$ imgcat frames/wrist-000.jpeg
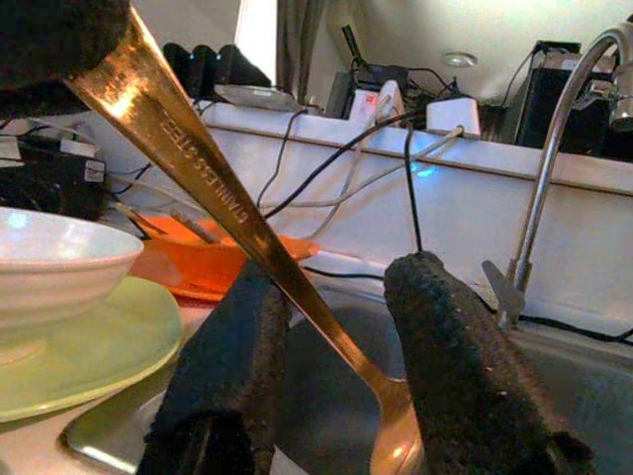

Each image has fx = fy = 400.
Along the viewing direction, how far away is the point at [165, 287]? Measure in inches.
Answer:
Its depth is about 14.2 inches.
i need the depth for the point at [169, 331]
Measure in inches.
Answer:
The depth is 10.3 inches.
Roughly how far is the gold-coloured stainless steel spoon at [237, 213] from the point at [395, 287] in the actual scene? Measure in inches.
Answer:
Best guess: 1.7 inches.
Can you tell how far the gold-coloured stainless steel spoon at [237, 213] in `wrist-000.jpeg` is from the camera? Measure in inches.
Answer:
About 3.2 inches.
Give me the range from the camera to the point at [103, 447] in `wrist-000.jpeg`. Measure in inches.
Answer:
6.6 inches.
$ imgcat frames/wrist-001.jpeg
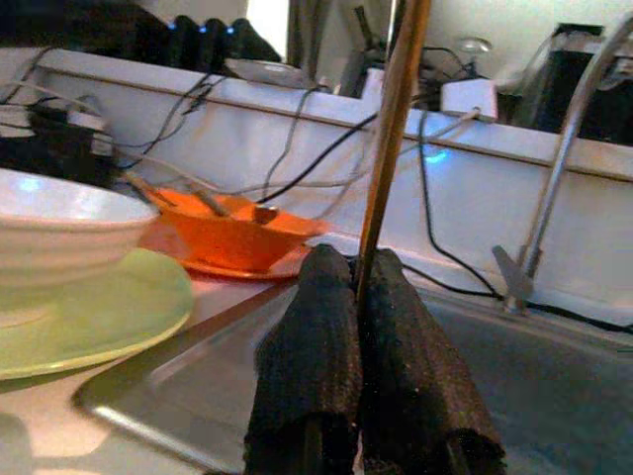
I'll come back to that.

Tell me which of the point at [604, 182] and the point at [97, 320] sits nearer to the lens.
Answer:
The point at [97, 320] is nearer the lens.
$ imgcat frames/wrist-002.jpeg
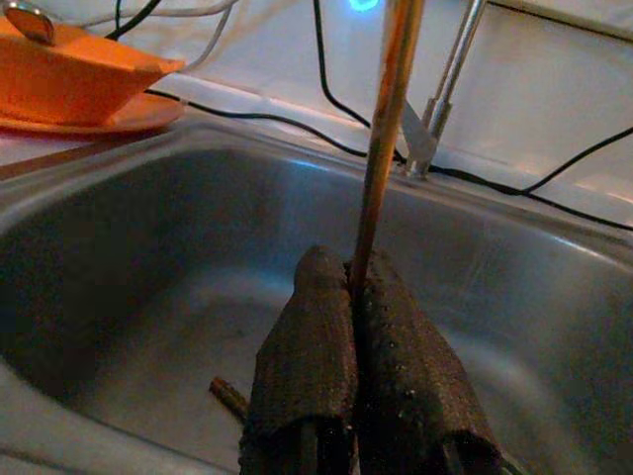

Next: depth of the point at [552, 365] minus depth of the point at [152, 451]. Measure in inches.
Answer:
About 12.1 inches further away.
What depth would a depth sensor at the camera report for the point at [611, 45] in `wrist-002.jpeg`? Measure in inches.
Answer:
The point at [611, 45] in `wrist-002.jpeg` sits about 16.7 inches away.
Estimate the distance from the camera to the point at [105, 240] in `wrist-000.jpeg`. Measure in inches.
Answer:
Maybe 10.0 inches.
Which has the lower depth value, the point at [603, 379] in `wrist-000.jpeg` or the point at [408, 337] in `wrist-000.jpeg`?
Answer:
The point at [408, 337] in `wrist-000.jpeg` sits closer.
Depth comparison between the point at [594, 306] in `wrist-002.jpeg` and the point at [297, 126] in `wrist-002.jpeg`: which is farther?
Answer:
The point at [297, 126] in `wrist-002.jpeg`, I'd say.
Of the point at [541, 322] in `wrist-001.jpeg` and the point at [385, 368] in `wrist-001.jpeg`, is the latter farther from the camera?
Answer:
No.
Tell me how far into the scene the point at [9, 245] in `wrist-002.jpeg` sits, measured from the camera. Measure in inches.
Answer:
7.0 inches.
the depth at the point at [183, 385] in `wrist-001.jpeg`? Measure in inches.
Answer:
Estimated at 7.7 inches.
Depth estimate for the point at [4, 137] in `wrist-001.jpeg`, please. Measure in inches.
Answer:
I'd say 22.7 inches.
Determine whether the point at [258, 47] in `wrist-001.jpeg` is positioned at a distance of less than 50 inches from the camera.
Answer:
Yes.
